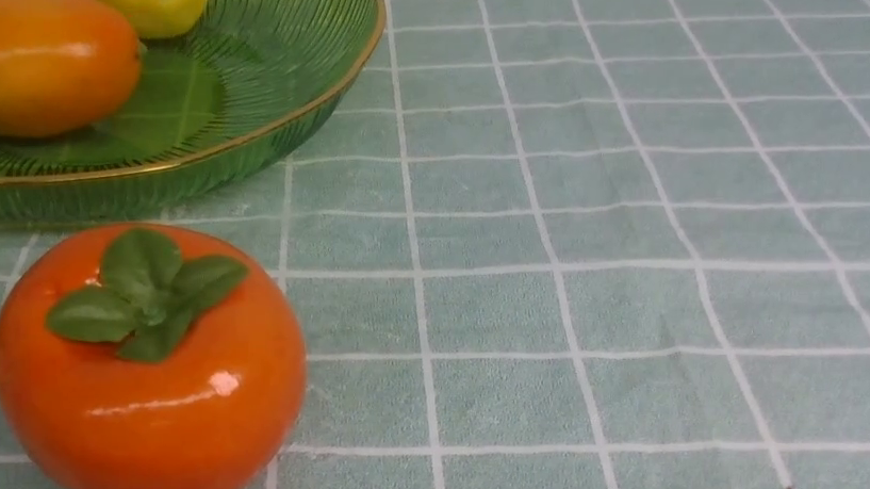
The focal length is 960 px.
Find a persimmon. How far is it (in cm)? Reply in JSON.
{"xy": [147, 355], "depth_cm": 24.2}
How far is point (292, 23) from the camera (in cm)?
46.7
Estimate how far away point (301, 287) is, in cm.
34.8
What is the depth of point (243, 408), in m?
0.244
